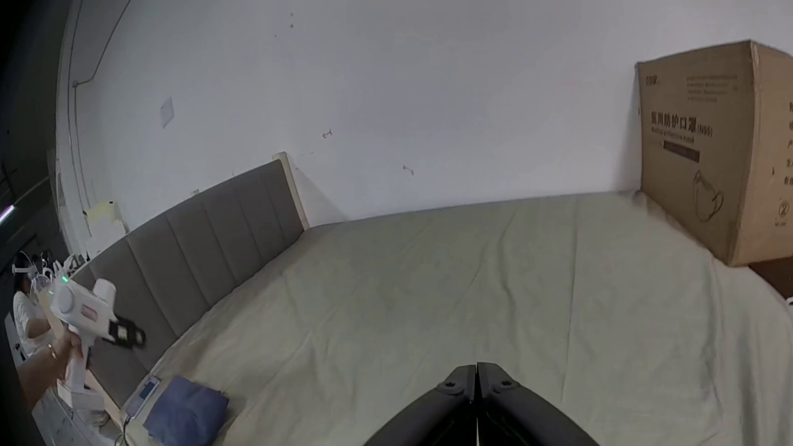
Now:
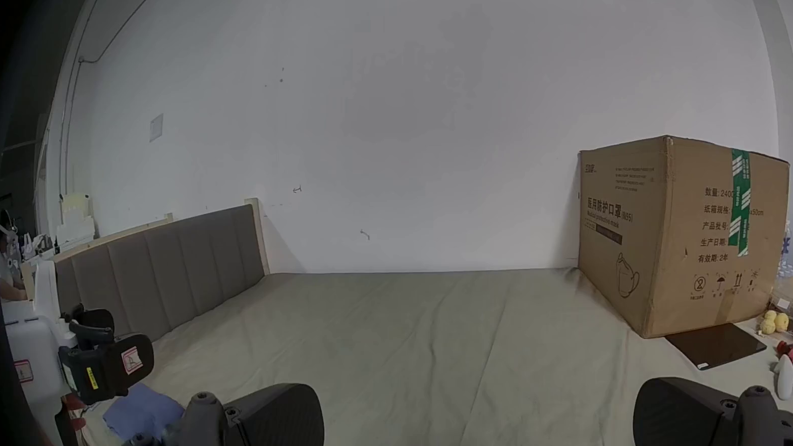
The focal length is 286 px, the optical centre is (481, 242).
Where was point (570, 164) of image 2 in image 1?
[626, 79]
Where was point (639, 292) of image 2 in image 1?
[724, 215]
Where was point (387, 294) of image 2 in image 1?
[442, 230]
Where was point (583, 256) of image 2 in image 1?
[648, 177]
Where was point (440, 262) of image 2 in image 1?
[494, 191]
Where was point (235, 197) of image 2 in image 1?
[261, 157]
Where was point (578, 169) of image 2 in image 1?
[636, 82]
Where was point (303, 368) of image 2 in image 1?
[360, 326]
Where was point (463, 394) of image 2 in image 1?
[554, 338]
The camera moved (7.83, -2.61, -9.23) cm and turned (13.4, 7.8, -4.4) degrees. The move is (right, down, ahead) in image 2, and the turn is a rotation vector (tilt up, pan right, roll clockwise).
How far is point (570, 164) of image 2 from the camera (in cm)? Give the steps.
Match in image 1: (626, 79)
Lens distortion: too large to triangulate
Estimated depth ≈ 113.3 cm
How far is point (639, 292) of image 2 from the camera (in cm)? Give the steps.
Match in image 1: (724, 215)
Lens distortion: too large to triangulate
Estimated depth ≈ 67.9 cm
